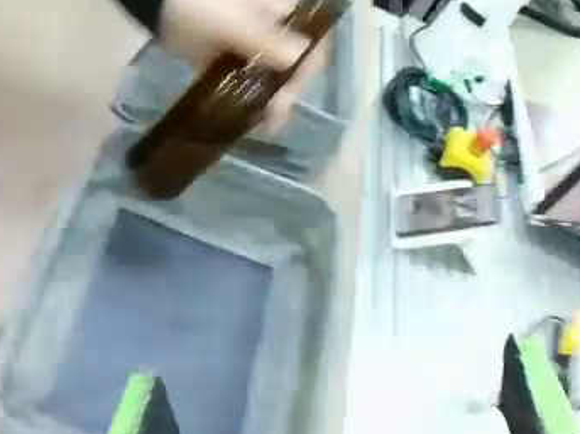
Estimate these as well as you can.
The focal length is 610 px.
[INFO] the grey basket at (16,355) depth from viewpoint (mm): 391
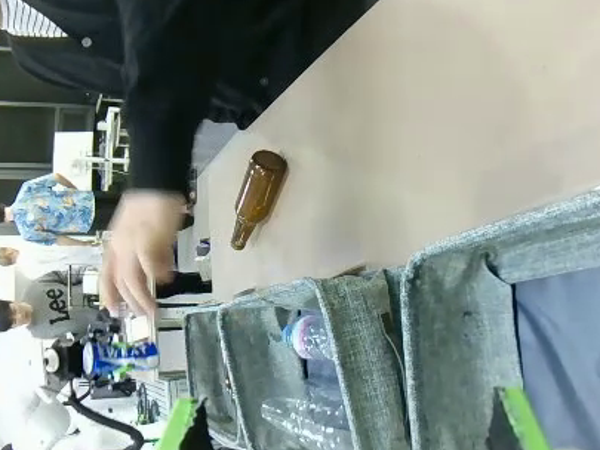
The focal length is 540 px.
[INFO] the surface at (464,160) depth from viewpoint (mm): 458
